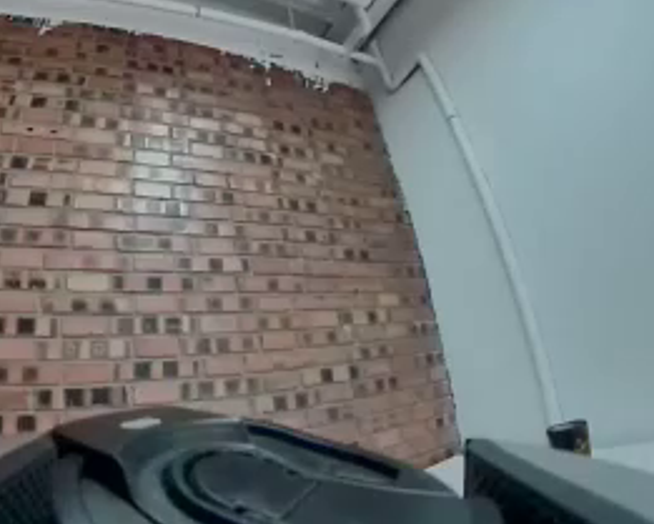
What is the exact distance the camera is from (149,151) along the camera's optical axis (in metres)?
1.098

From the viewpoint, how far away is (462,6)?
138.7 centimetres

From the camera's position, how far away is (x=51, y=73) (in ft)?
3.255

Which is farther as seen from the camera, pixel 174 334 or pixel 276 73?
pixel 276 73

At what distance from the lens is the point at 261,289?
114.7cm

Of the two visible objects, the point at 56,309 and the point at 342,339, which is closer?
the point at 56,309

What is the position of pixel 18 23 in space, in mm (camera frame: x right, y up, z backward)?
(-1103, 898, -974)

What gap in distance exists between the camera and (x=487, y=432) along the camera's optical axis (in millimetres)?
1299

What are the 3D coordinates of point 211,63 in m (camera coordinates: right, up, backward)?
(-0.449, 0.812, -1.384)

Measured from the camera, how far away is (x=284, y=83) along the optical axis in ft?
5.145

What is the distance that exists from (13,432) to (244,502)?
37.94 inches

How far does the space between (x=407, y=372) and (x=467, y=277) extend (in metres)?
0.420

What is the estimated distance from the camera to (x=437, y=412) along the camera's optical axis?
136.5 centimetres

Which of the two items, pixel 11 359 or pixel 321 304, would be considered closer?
pixel 11 359

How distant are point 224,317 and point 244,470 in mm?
1003

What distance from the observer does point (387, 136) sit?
1.785m

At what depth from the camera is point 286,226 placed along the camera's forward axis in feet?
4.218

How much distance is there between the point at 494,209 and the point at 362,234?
0.492 metres

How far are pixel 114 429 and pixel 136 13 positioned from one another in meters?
1.766

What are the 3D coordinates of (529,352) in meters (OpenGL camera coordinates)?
(0.678, -0.295, -1.199)

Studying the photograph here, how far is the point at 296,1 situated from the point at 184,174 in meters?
1.288

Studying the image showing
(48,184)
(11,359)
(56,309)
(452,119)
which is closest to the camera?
(11,359)

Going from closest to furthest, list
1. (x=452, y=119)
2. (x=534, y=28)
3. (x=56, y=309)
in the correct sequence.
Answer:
(x=56, y=309) < (x=534, y=28) < (x=452, y=119)
